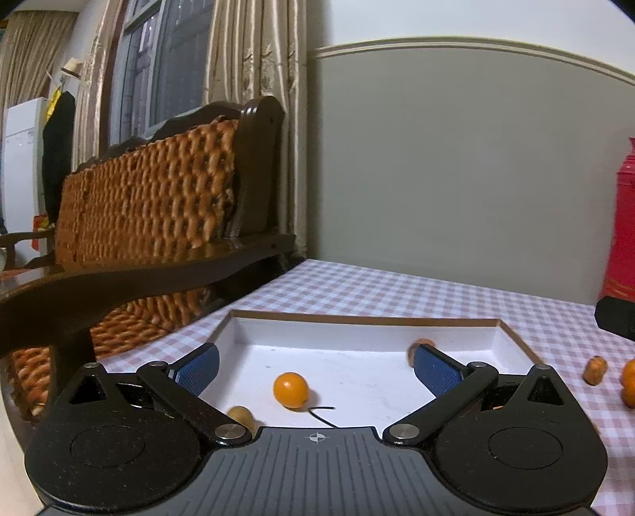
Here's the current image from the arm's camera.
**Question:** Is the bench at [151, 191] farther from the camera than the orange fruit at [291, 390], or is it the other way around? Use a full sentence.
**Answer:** Between the bench at [151, 191] and the orange fruit at [291, 390], the greater distance from the camera belongs to the bench.

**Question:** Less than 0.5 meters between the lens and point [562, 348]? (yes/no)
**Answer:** Yes

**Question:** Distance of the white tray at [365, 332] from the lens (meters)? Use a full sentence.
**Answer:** The camera is separated from the white tray at [365, 332] by 0.322 meters.

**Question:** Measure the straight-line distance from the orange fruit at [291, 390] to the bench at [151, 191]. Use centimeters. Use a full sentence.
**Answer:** Going straight from the orange fruit at [291, 390] to the bench at [151, 191] covers 73.8 centimeters.

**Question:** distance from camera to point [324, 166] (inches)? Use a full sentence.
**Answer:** Seen from the camera, point [324, 166] lies at a depth of 27.2 inches.

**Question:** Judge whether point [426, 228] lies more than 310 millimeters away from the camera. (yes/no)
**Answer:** Yes

